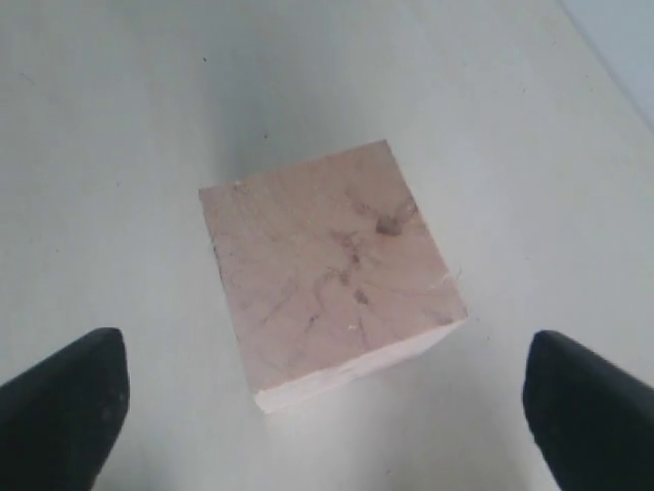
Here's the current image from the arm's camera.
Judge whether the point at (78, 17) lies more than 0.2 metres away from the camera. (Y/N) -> Y
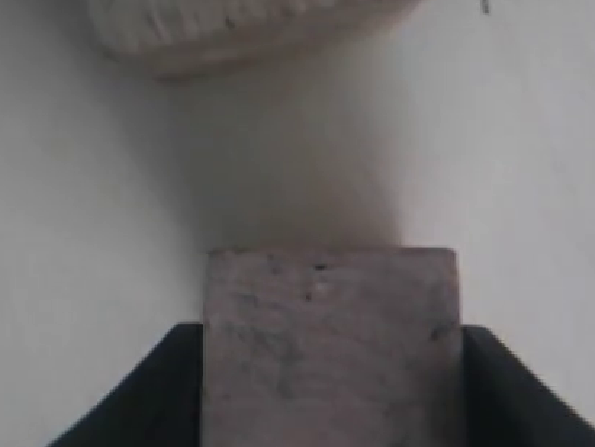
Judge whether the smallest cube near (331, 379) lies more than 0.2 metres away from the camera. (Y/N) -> N
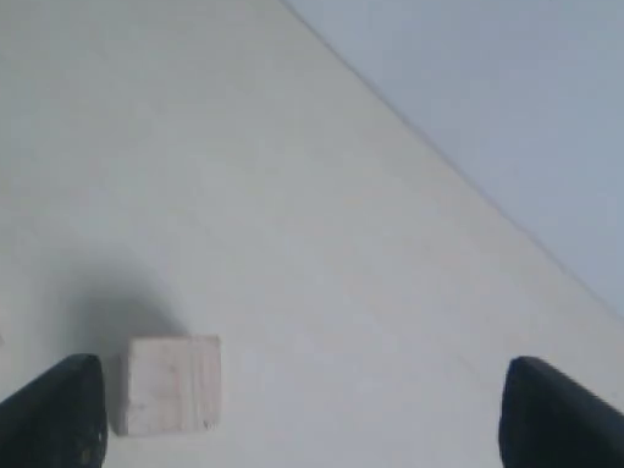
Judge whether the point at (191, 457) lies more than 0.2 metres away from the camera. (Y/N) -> Y
